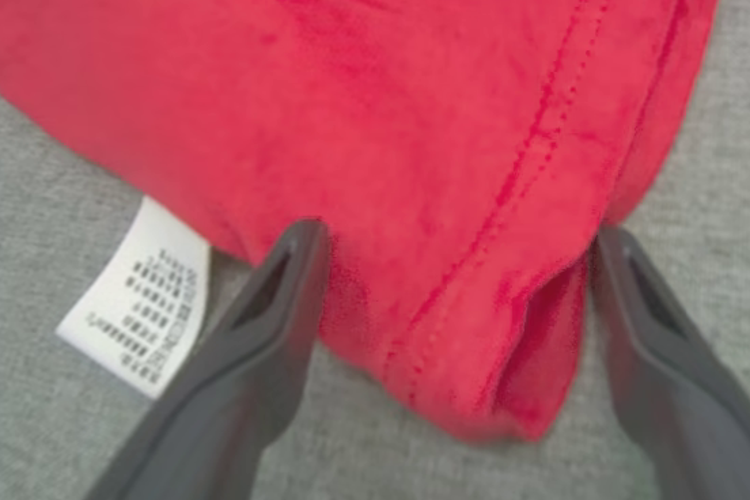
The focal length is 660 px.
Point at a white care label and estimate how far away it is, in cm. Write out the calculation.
Position in the image: (133, 324)
Edge pixels: (104, 367), (194, 233)
Size in pixels = sqrt((194 - 104)**2 + (367 - 233)**2) = 161 px
Real size ~ 2.7 cm
Depth = focal length * real size / size in pixels = 660 * 2.7 / 161 = 11.1 cm
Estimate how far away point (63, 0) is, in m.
0.14
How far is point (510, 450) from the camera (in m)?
0.10
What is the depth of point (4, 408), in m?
0.12
